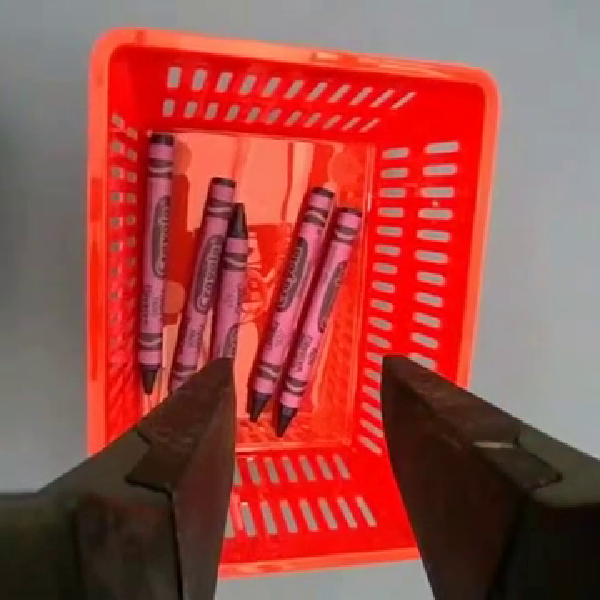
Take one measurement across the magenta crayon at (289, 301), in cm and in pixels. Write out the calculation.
Actual span ≈ 9.1 cm
Endpoints: (254, 420), (324, 189)
Apparent span = √((324 − 254)² + (420 − 189)²) = 241 px
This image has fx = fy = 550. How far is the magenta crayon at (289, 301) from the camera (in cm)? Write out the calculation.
Distance from the camera = focal length × actual span ÷ apparent span = 550 × 9.1 ÷ 241 = 20.8 cm
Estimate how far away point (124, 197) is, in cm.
16.0
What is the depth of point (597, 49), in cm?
22.1
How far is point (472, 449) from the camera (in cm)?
7.0
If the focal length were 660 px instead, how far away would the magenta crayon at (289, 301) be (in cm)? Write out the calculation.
Distance from the camera = focal length × actual span ÷ apparent span = 660 × 9.1 ÷ 241 = 24.9 cm
